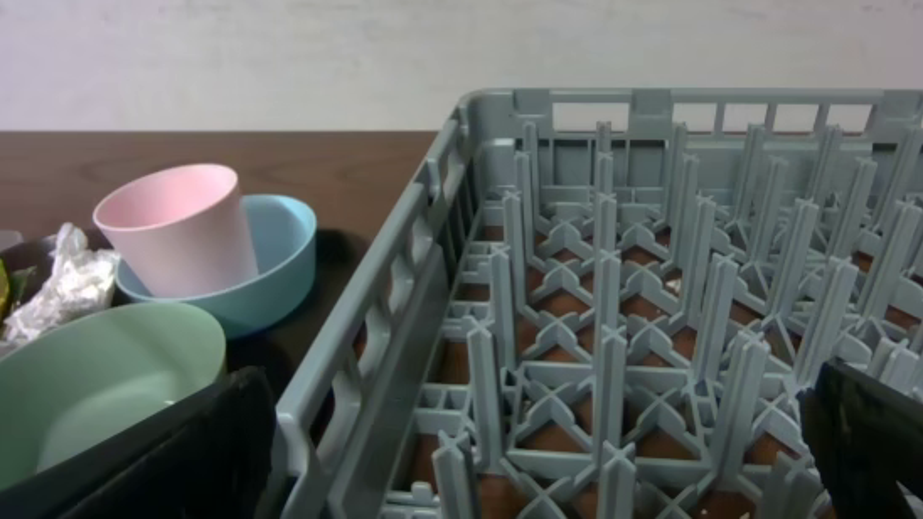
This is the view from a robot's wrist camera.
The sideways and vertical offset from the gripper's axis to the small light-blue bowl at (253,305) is 0.171 metres left and 0.119 metres down.
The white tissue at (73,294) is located 0.394 metres from the end effector's fingertips.
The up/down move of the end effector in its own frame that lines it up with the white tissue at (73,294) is 0.123 metres down.
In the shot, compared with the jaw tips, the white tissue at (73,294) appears higher.
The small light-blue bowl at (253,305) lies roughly 0.294 metres from the fingertips.
